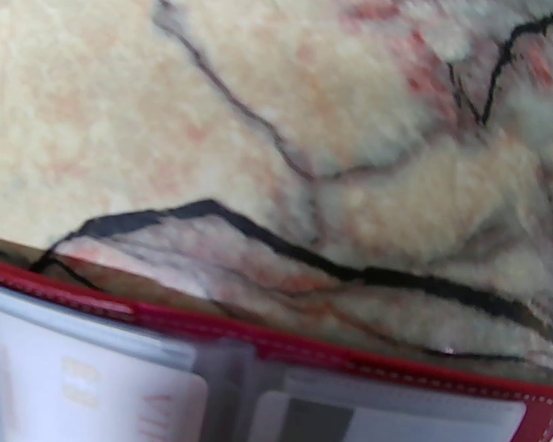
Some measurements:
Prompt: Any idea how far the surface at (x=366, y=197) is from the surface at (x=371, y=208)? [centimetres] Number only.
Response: 0.2

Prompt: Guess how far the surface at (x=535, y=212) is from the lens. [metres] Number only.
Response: 0.073

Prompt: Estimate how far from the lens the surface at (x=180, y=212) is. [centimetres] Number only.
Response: 8.2

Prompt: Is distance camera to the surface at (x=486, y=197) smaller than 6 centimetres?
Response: Nope.

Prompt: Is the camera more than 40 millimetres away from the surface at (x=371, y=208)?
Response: Yep.

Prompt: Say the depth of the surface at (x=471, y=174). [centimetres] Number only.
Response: 7.3

